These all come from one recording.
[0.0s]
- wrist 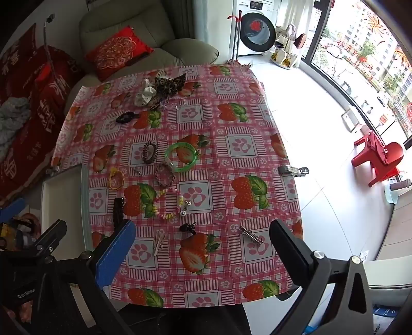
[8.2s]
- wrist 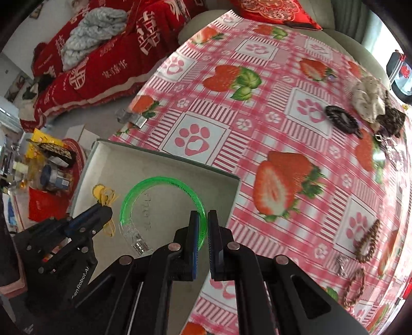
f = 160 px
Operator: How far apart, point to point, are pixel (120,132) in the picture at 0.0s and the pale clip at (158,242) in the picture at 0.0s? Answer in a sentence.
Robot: That's roughly 33.4 centimeters.
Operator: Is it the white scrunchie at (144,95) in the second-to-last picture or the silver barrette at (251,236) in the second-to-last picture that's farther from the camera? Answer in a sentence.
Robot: That would be the white scrunchie.
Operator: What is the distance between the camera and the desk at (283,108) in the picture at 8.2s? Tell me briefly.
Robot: Roughly 18.3 centimeters from the viewpoint.
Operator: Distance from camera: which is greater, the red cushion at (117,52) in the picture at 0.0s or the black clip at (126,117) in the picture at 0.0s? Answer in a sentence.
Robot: The red cushion sits farther back.
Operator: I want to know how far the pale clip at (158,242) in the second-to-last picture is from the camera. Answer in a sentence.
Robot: I'd say 30.7 centimeters.
